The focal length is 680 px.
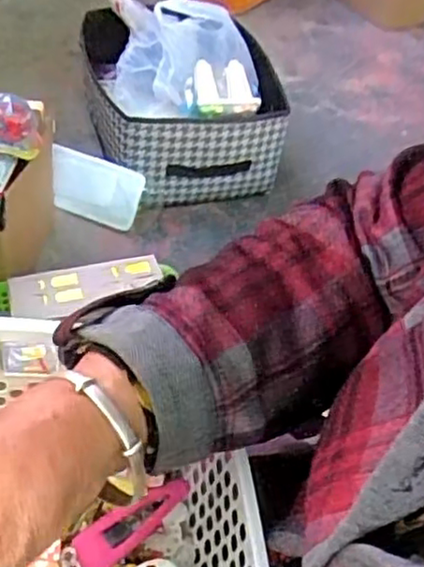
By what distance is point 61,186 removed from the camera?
1.167 meters

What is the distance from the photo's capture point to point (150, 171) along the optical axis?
116.4 centimetres

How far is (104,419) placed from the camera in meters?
0.264

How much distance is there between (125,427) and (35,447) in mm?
38

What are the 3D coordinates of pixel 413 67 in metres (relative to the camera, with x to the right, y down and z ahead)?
(0.498, -0.540, 1.741)

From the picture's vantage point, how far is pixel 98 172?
3.881ft

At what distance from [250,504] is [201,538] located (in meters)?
0.065

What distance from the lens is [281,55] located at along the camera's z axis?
1.665 meters

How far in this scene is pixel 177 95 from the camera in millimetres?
1281

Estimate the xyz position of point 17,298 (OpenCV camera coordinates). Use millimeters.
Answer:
(-266, 21, 902)

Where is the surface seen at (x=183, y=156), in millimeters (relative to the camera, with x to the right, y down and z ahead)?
(-51, -217, 1165)

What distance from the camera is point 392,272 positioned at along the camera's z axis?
33.5cm

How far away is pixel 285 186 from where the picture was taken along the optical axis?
4.418 ft

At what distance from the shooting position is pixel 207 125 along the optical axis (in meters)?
1.134

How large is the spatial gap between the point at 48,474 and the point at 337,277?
0.554 feet

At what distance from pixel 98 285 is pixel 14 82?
0.886m
